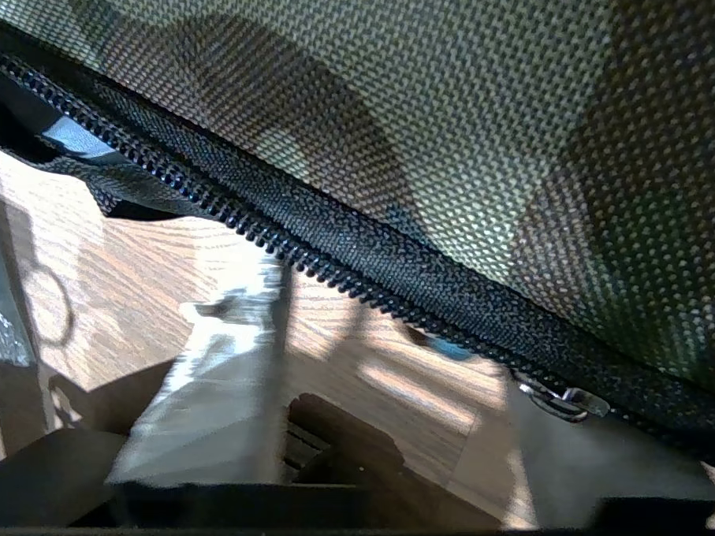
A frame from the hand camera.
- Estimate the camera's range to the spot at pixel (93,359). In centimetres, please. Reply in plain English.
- The camera sees the spot at pixel (93,359) at a depth of 47.1 cm.
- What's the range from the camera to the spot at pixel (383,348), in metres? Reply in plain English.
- In this image, the depth of the spot at pixel (383,348) is roughly 0.300 m.
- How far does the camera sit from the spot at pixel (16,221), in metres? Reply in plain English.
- From the lens, the spot at pixel (16,221) is about 0.443 m away.
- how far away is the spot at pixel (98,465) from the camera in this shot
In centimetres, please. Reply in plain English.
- The spot at pixel (98,465) is at a depth of 36.3 cm.
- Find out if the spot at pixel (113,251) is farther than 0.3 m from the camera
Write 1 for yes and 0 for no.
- 1
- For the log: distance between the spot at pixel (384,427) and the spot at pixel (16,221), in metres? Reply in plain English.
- The straight-line distance between the spot at pixel (384,427) and the spot at pixel (16,221) is 0.370 m.
